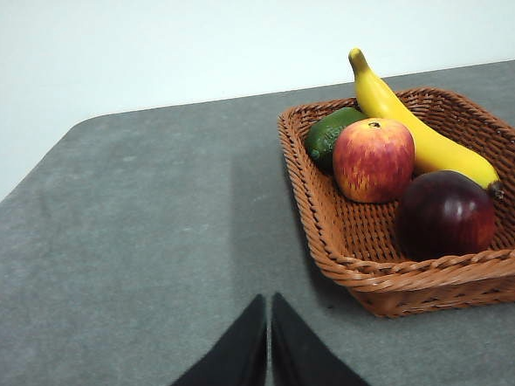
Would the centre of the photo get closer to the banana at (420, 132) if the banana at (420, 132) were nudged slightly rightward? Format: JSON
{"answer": "no"}
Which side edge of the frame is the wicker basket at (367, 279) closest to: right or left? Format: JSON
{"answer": "right"}
